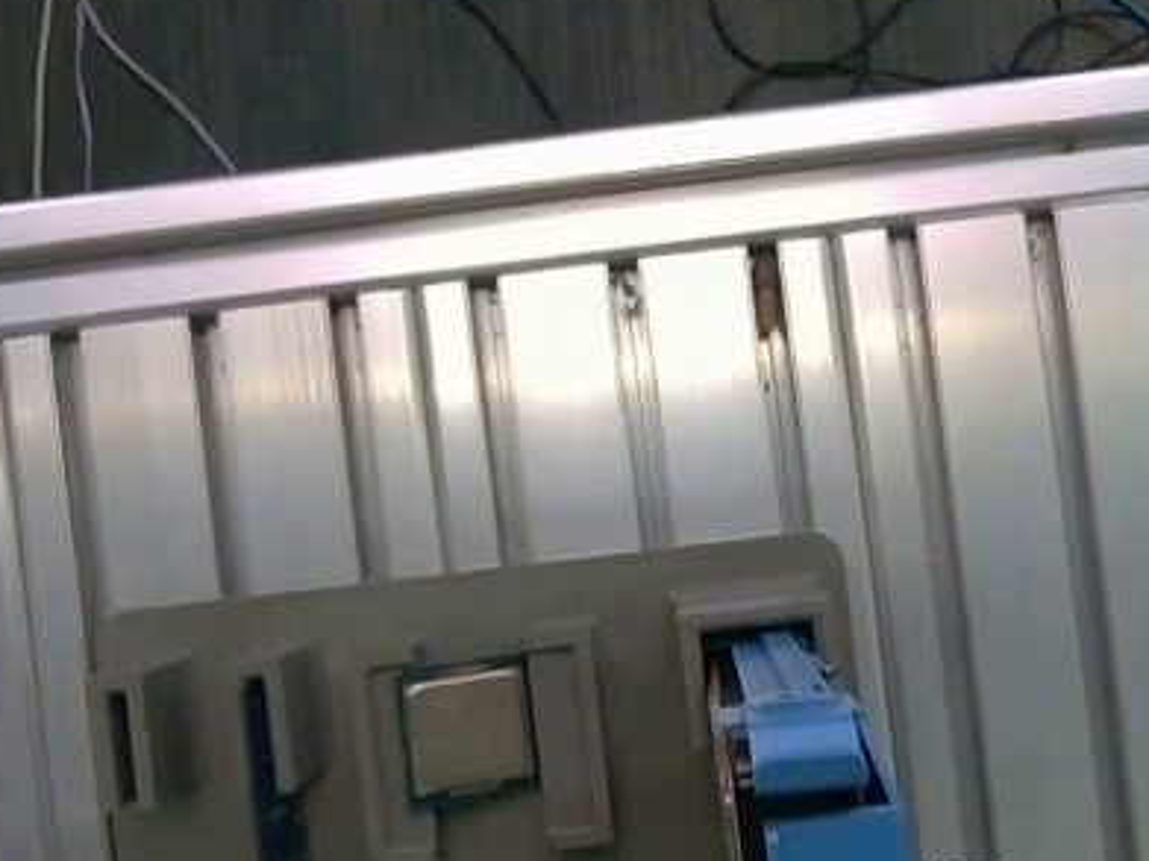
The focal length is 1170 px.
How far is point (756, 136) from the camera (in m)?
0.332
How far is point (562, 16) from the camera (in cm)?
118.2
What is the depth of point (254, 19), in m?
1.179
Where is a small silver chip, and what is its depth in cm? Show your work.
Pixel: (468, 736)
Edges: (406, 741), (526, 725)
Size in the image = √((526 − 406)² + (741 − 725)²) = 121 px
Physical size ≈ 3.1 cm
Depth = focal length × physical size / size in the image = 1170 × 3.1 / 121 = 30.0 cm
